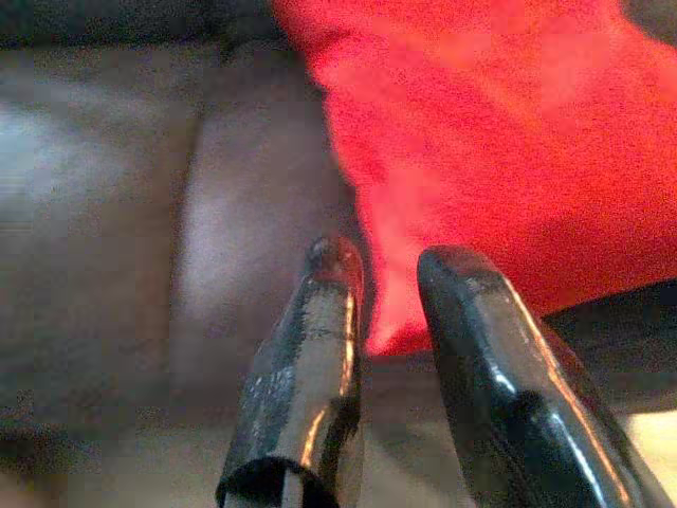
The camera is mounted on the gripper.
camera range to pixel (229, 319): 14.1 inches
depth to pixel (157, 276): 15.0 inches
dist pixel (340, 293) to pixel (157, 276): 13.7 inches
pixel (156, 318) camera range: 14.5 inches
pixel (346, 350) or pixel (121, 278) nearer camera: pixel (346, 350)
pixel (222, 253) distance to camera: 15.0 inches
